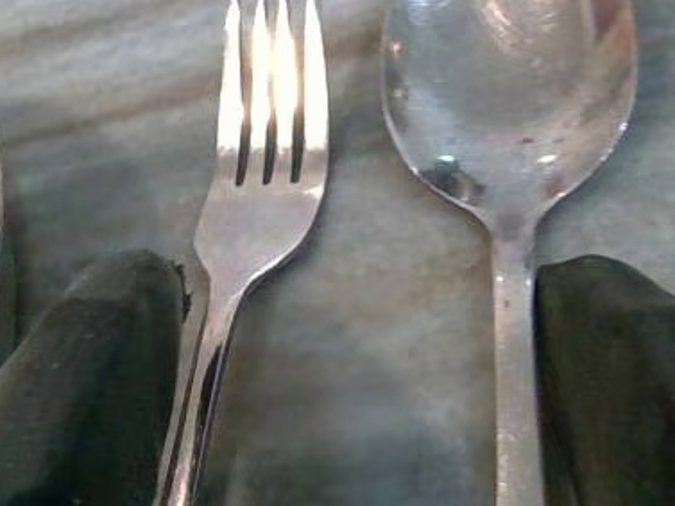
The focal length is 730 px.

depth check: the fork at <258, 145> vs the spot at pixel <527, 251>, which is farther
The fork at <258, 145>.
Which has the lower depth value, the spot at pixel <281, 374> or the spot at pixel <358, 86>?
The spot at pixel <281, 374>.
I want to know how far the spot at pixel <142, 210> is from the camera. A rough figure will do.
13 centimetres.
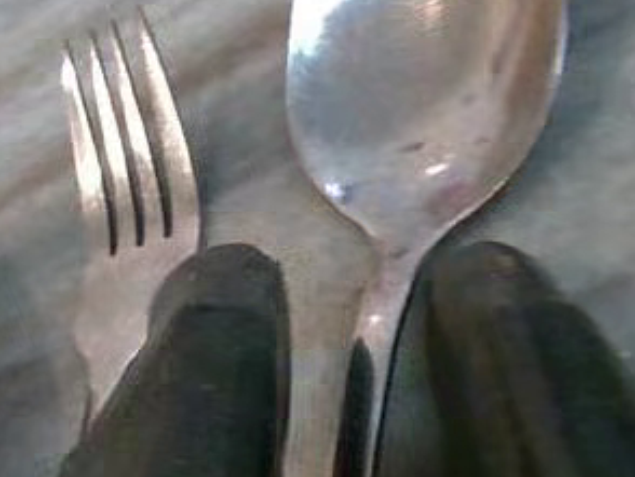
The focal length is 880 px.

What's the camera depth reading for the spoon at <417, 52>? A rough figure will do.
12 centimetres.
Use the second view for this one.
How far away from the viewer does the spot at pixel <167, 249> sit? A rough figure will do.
13 centimetres.
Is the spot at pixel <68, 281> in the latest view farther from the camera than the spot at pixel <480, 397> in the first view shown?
Yes.
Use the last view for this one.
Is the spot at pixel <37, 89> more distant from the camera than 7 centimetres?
Yes.
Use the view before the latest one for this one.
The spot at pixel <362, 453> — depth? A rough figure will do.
10 centimetres.
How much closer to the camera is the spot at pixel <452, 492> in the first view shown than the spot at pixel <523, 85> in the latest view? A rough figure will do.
2 centimetres.
